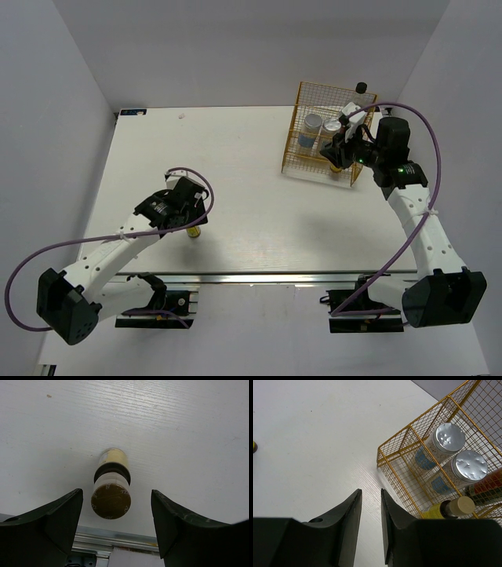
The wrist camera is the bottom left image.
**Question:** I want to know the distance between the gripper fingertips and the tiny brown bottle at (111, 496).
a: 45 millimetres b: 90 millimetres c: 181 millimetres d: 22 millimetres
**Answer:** a: 45 millimetres

